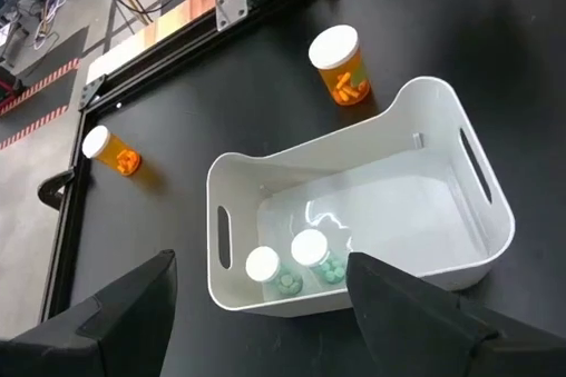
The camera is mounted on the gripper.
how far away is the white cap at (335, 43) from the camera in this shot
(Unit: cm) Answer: Around 32.3 cm.
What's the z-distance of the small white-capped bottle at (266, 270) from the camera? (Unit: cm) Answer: Close to 26.9 cm.
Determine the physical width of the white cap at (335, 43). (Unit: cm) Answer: Best guess: 4.4 cm.
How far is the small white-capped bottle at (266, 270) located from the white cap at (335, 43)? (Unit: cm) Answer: Looks like 21.3 cm.
